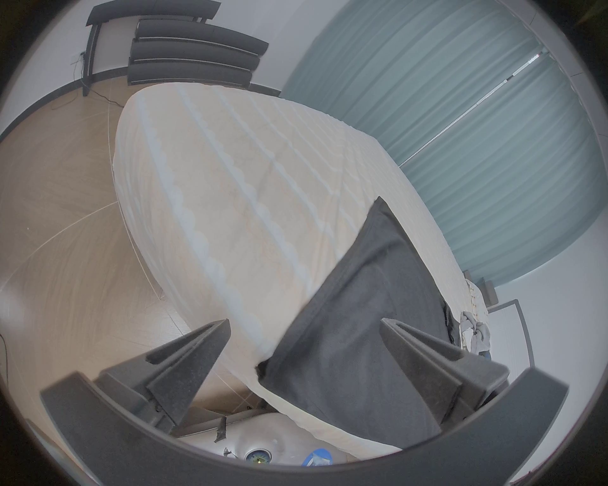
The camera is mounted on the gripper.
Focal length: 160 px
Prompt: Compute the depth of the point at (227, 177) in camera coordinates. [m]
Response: 0.173 metres.

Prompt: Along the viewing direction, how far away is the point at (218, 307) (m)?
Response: 0.128 metres.

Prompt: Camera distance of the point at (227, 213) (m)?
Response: 0.156 metres.

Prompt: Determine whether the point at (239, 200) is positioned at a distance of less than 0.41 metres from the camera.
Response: Yep.

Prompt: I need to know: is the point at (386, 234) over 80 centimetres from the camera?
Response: Nope.

